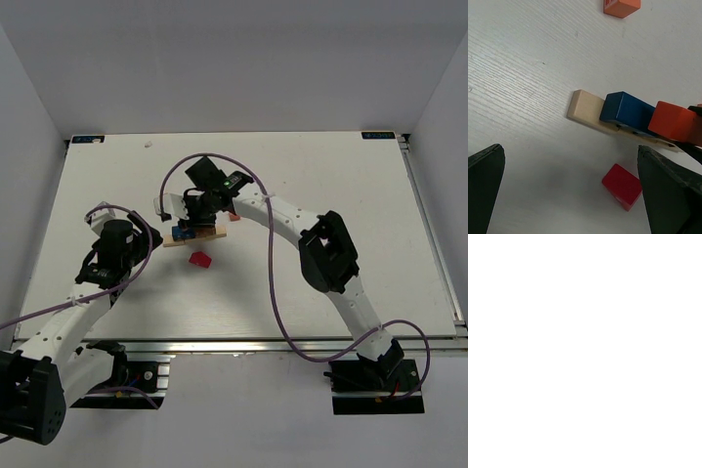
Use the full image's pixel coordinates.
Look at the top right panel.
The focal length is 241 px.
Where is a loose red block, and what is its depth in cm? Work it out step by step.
Position in the image: (621, 185)
Opposite edges: (607, 174), (637, 198)
Apparent size = sqrt((637 - 607)^2 + (198 - 174)^2) = 38 px
Real size ≈ 4.3 cm
Depth = focal length * real size / apparent size = 241 * 4.3 / 38 = 27.3 cm
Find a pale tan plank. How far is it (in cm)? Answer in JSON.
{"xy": [586, 104], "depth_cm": 25.1}
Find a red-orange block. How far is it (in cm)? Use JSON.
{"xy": [681, 124], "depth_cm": 21.1}
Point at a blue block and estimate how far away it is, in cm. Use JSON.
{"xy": [627, 112], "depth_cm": 23.8}
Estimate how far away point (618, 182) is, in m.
0.274
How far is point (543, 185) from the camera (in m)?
0.245
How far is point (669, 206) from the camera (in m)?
0.096
